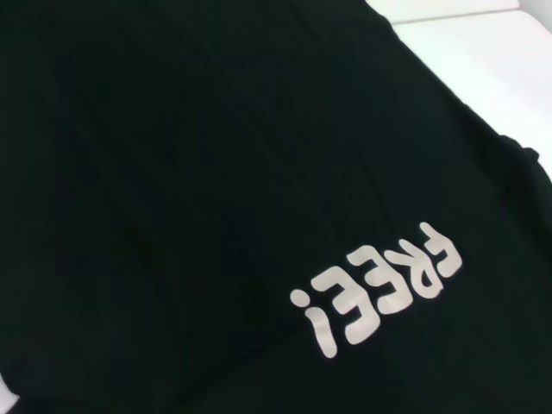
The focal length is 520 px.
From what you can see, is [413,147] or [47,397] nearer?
[47,397]

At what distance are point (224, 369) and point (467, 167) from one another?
335mm

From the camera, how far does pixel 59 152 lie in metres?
0.34

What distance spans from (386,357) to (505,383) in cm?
9.9

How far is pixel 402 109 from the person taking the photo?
21.03 inches

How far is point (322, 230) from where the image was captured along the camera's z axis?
0.40 meters

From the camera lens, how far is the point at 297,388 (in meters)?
0.31

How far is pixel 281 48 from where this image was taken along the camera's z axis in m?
0.51

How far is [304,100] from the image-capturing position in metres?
0.48

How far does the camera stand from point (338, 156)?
1.487ft

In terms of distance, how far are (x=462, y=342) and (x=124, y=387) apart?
0.799 ft

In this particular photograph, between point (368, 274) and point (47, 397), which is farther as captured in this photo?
point (368, 274)

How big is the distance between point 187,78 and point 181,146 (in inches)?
2.97

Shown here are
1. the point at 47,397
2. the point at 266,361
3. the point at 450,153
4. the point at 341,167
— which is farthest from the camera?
the point at 450,153

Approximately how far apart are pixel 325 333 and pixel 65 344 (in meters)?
0.16

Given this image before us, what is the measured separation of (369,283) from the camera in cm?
38.2

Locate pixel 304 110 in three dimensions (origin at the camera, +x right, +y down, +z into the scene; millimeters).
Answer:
(31, -89, 471)

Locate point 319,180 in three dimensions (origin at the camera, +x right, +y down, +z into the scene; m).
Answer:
(0.040, -0.024, 0.426)

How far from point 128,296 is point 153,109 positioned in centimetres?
15.8

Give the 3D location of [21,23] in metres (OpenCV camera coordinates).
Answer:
(-0.184, -0.138, 0.392)

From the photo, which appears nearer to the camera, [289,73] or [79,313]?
[79,313]

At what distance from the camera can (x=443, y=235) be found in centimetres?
44.7

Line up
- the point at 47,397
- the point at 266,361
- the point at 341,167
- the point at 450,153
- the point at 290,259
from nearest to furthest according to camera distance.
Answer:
the point at 47,397, the point at 266,361, the point at 290,259, the point at 341,167, the point at 450,153
